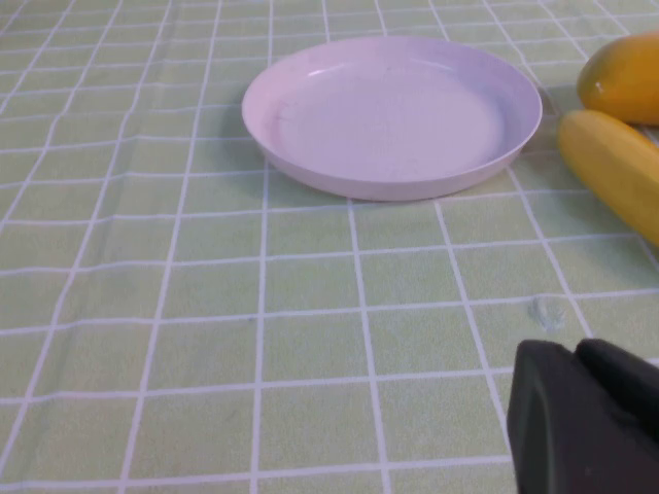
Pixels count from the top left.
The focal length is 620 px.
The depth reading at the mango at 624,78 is 367mm.
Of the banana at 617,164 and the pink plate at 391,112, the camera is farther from the pink plate.
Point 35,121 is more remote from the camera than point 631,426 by 360mm.
